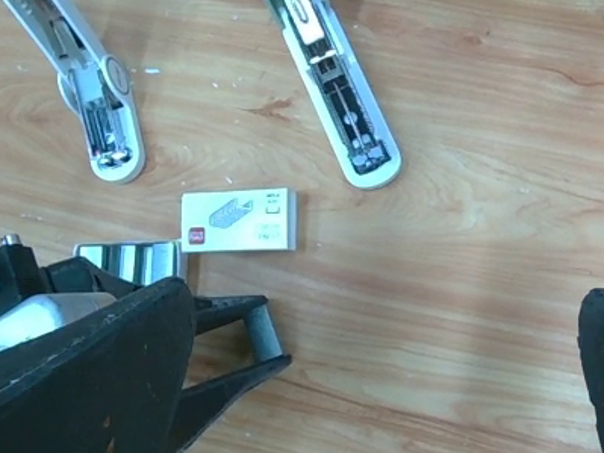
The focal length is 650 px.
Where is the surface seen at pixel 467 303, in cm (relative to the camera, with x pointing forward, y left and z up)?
(30.7, -8.0, -3.7)

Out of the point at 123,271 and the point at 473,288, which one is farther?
the point at 123,271

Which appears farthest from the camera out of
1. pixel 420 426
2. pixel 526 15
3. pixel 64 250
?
pixel 64 250

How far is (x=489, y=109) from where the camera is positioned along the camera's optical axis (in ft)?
1.05

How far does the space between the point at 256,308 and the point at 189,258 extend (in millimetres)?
52

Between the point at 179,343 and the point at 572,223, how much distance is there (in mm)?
222

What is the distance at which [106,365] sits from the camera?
0.374ft

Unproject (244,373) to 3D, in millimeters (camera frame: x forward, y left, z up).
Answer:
(287, 23, -63)

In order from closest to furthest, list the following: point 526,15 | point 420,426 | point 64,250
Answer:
1. point 420,426
2. point 526,15
3. point 64,250

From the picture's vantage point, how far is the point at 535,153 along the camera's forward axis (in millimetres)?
311

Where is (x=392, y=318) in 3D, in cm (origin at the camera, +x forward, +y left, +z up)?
(31.6, -4.5, -4.5)

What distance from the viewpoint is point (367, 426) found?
0.31 meters

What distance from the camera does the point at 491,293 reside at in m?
0.30

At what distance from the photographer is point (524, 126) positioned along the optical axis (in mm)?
315

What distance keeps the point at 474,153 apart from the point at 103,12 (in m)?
0.23

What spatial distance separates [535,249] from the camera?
0.30 meters

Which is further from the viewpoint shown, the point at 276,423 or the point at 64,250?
the point at 64,250

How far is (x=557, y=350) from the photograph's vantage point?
292mm

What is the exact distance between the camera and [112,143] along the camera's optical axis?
35.8cm

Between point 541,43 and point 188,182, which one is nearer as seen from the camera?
point 541,43

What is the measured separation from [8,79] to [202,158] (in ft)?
0.42

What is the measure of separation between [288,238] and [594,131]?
16.1 cm

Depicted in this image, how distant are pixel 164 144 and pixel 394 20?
0.14 metres
